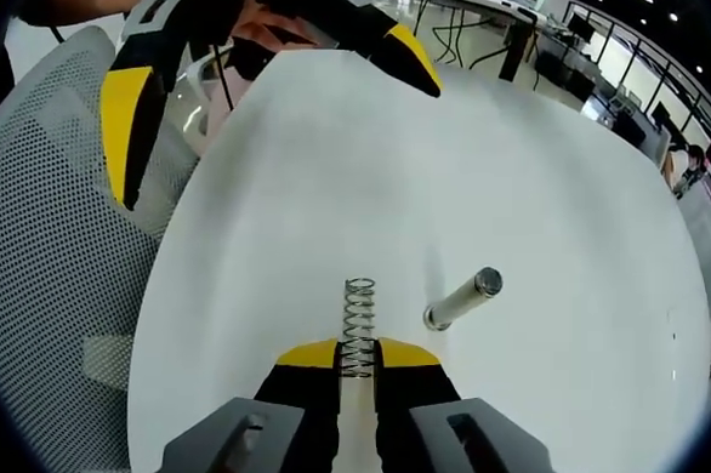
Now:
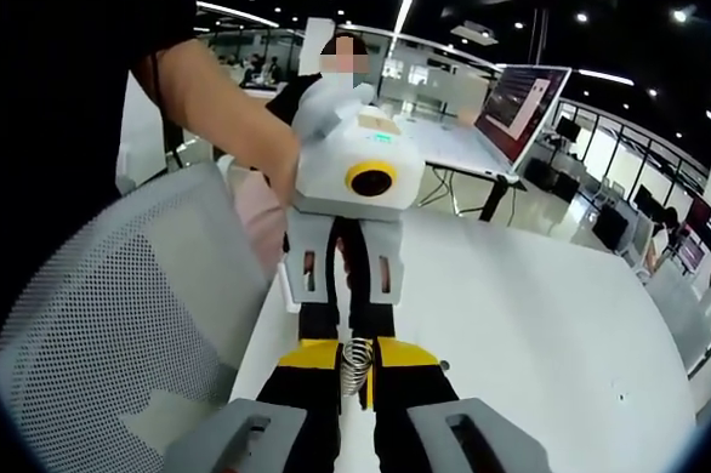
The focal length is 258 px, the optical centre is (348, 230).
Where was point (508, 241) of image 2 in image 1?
[540, 105]
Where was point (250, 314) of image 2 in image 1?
[173, 210]
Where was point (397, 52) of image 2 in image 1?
out of view
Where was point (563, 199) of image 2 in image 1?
[577, 97]
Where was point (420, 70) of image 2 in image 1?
out of view
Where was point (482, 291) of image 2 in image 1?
[523, 153]
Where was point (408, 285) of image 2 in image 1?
[414, 136]
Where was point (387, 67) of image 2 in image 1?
out of view
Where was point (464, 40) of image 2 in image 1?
out of view
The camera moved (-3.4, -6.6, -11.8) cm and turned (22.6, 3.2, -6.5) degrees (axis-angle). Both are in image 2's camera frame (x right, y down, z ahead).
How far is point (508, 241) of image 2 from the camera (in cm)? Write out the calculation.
Match in image 1: (540, 105)
Lens distortion: too large to triangulate
Depth by eye ≈ 50.7 cm
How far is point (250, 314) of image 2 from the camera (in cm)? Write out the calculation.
Match in image 1: (173, 210)
Lens distortion: too large to triangulate
Depth by eye ≈ 27.6 cm
